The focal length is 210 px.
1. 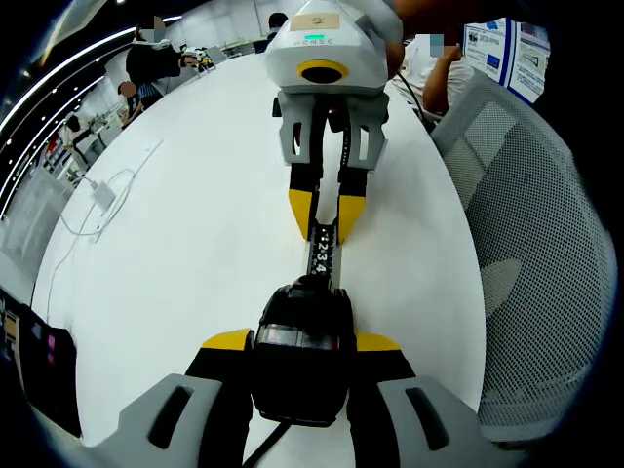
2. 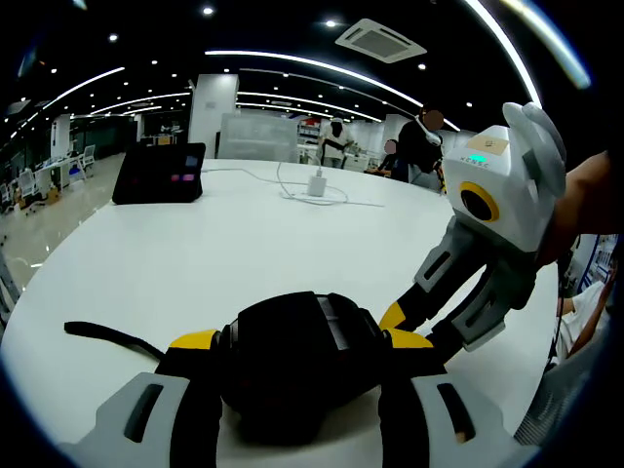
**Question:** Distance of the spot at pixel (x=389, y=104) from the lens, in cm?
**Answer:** 471cm

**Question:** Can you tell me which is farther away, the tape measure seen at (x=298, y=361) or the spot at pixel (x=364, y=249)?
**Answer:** the spot at pixel (x=364, y=249)

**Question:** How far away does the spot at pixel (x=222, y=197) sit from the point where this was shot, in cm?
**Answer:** 45cm

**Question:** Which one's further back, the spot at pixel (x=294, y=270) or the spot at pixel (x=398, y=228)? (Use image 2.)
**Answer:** the spot at pixel (x=398, y=228)

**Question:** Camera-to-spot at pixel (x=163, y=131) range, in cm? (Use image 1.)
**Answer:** 44cm

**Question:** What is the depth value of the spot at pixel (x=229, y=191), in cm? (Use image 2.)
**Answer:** 50cm

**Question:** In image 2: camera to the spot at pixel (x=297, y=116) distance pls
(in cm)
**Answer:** 527cm

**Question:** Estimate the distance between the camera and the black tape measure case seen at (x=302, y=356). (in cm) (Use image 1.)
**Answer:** 7cm

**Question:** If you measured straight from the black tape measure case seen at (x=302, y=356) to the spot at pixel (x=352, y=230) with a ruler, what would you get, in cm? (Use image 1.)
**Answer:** 15cm

